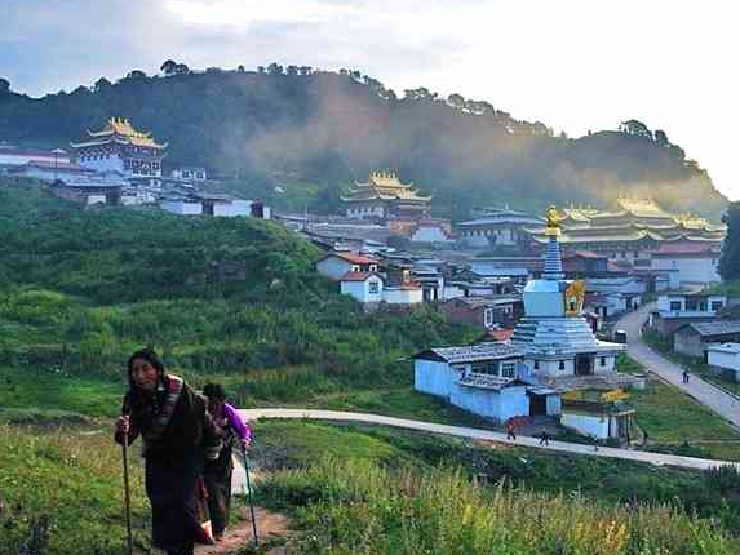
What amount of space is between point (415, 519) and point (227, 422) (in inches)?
79.3

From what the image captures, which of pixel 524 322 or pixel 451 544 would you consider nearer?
pixel 451 544

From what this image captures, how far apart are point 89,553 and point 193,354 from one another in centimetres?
2074

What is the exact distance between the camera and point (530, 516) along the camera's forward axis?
9084mm

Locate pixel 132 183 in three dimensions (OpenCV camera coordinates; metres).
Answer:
(-16.11, -6.35, 60.97)

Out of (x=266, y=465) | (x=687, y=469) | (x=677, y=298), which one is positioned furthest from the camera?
(x=677, y=298)

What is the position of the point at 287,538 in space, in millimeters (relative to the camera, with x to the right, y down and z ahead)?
(-791, 2506, 8584)

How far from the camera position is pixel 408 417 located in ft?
86.9

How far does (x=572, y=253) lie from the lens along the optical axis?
2500 inches

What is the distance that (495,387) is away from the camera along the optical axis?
89.4 feet

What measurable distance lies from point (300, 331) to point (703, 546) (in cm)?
2523

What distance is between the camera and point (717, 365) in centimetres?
3887

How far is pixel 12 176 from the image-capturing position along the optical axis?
58008 millimetres

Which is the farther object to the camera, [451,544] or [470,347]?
[470,347]

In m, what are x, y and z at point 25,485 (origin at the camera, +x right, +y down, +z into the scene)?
(-3.20, 1.94, 8.39)

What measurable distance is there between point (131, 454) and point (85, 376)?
11447 millimetres

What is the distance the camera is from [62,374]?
81.6ft

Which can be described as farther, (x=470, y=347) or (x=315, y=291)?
(x=315, y=291)

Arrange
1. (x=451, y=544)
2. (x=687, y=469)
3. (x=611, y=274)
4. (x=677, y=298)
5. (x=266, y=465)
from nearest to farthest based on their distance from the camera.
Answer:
(x=451, y=544), (x=266, y=465), (x=687, y=469), (x=677, y=298), (x=611, y=274)

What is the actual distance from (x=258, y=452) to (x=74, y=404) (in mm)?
6346

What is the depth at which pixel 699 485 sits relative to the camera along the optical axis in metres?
19.5

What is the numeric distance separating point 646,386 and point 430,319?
9339 millimetres

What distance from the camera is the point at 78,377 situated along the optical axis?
81.5ft
